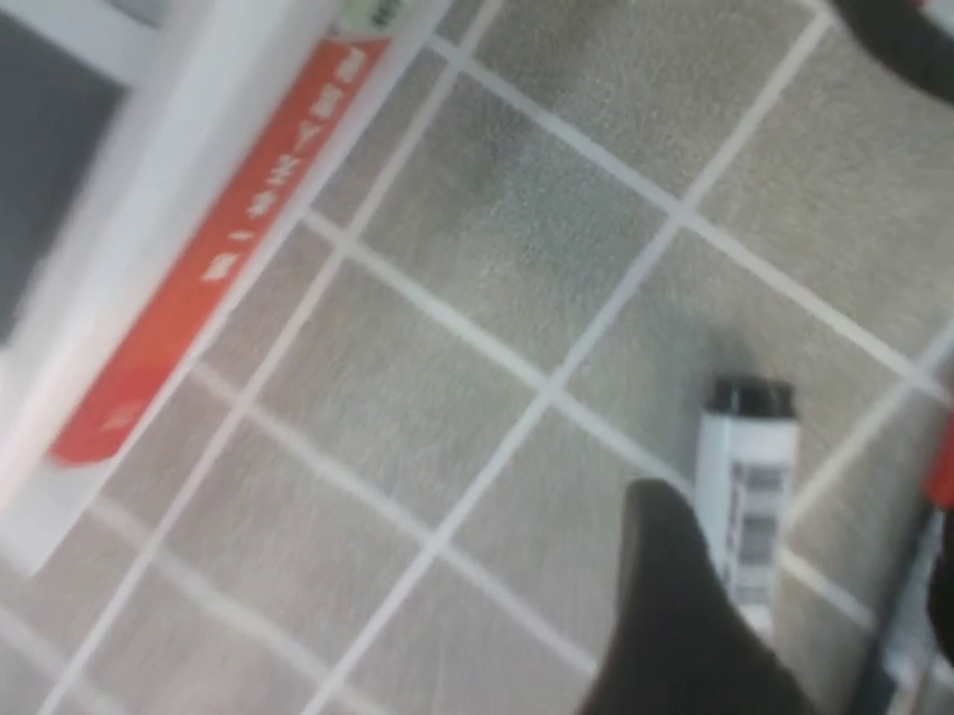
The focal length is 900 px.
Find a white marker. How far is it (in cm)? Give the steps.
Pixel: (744, 499)
Endpoints: (694, 495), (781, 507)
Apparent size = sqrt((781 - 694)**2 + (507 - 495)**2) = 88 px
Physical size ~ 1.5 cm
Depth = focal length * physical size / apparent size = 900 * 1.5 / 88 = 15.3 cm
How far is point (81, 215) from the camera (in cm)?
14.9
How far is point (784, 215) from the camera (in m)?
0.156
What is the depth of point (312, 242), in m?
0.178
